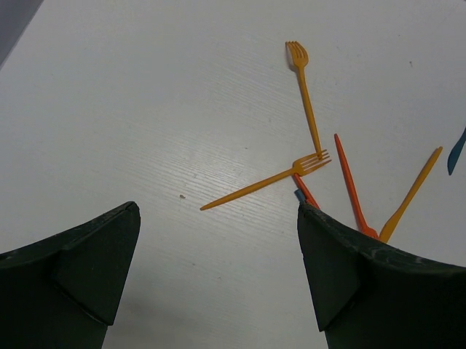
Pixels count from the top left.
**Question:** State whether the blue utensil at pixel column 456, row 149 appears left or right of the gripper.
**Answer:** Right

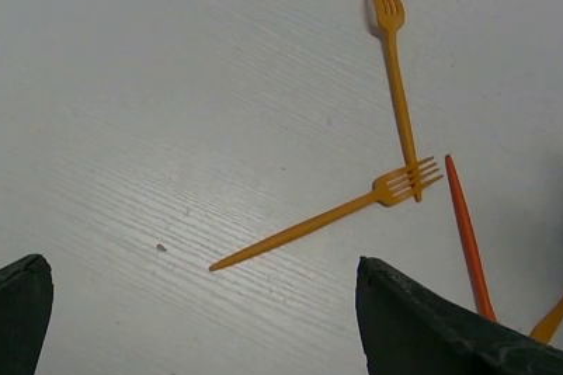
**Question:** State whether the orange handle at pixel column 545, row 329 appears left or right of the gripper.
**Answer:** Right

